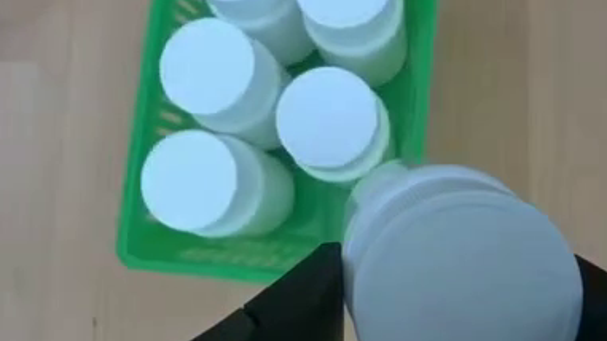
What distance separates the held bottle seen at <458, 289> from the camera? 7.5 centimetres
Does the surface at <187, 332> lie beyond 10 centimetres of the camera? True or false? true
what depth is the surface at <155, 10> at 21.6 centimetres
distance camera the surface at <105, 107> 28.1 centimetres
